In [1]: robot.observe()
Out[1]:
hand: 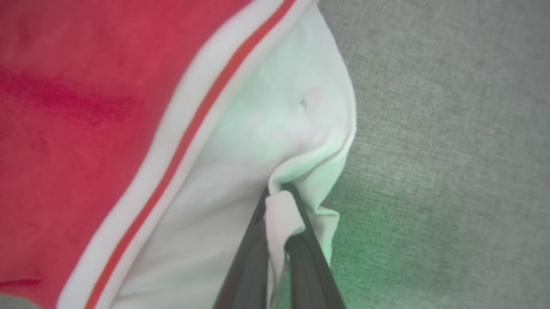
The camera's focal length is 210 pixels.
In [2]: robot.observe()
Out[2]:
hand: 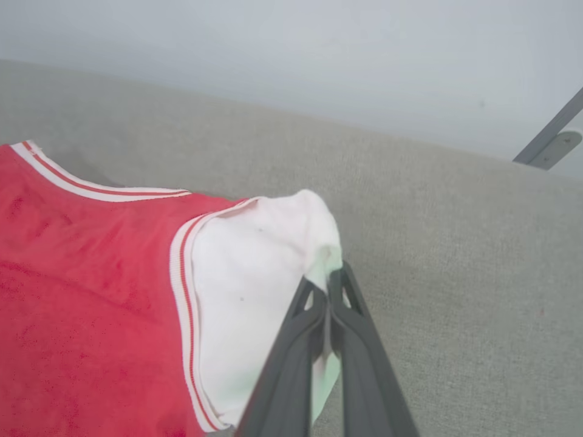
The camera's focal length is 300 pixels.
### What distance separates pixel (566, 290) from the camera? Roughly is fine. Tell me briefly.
Approximately 243 mm.

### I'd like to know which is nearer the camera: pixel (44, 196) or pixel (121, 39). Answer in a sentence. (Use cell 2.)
Pixel (44, 196) is closer to the camera.

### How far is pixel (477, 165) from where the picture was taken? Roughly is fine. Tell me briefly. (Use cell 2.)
Roughly 305 mm.

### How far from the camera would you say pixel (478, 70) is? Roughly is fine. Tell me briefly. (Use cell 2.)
Approximately 366 mm.

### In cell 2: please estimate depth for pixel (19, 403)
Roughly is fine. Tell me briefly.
Around 200 mm.

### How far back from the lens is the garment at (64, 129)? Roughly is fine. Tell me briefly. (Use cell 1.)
Close to 82 mm.

